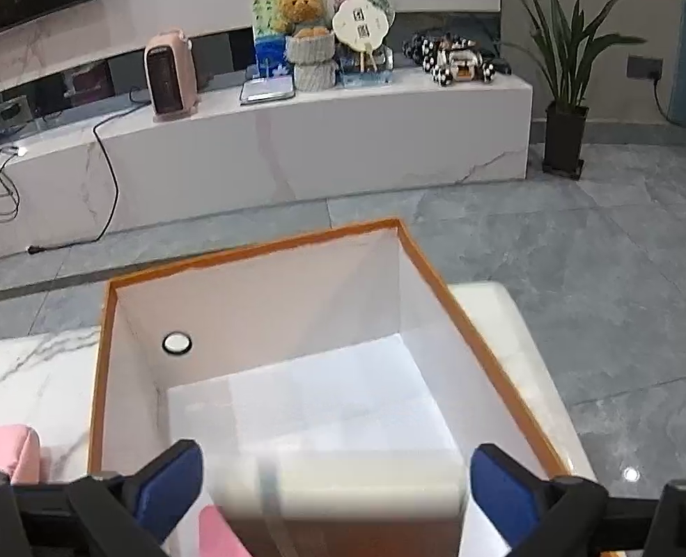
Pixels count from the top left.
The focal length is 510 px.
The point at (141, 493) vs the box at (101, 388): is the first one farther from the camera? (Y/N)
N
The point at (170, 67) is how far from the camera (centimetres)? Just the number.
124.9
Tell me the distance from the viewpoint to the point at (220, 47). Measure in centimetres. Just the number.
151.9
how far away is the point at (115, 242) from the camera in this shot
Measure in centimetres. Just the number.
145.7
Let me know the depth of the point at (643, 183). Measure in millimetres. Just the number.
1521
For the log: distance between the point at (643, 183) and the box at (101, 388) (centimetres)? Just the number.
173.3
